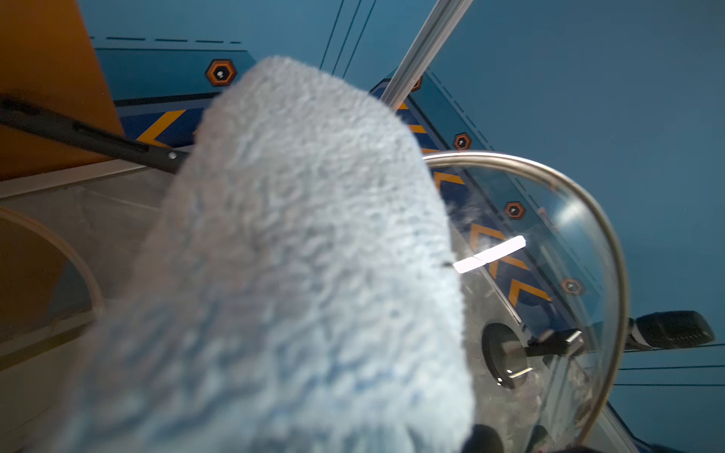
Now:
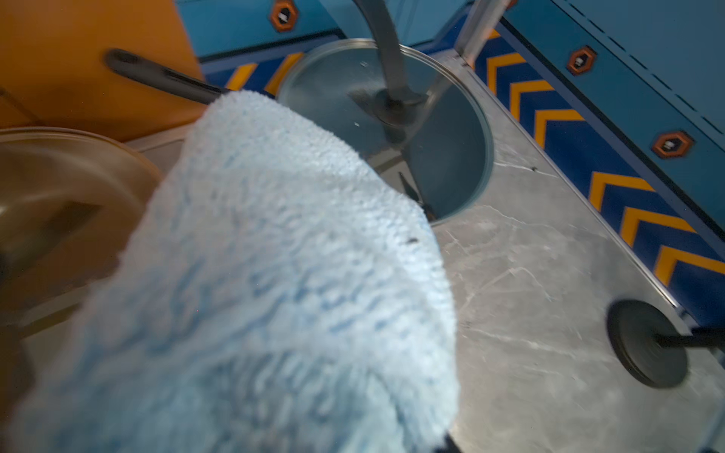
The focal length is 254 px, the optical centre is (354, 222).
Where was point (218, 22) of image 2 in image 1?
[146, 71]
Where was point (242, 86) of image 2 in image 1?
[167, 129]
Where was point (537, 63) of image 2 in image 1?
[434, 136]
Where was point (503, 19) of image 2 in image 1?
[409, 97]
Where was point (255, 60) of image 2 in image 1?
[185, 108]
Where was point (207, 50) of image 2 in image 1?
[129, 95]
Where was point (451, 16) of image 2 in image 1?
[371, 88]
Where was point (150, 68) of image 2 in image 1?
[58, 118]
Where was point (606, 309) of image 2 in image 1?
[481, 333]
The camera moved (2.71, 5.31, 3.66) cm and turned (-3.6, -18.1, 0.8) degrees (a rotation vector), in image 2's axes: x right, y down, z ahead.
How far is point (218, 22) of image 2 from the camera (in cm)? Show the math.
In image 1: (146, 71)
Lens distortion: small, but non-square pixels can throw off triangulation
Estimated depth ~ 33.7 cm
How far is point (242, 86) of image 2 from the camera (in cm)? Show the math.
In image 1: (167, 129)
Lens distortion: small, but non-square pixels can throw off triangulation
Estimated depth ~ 42.5 cm
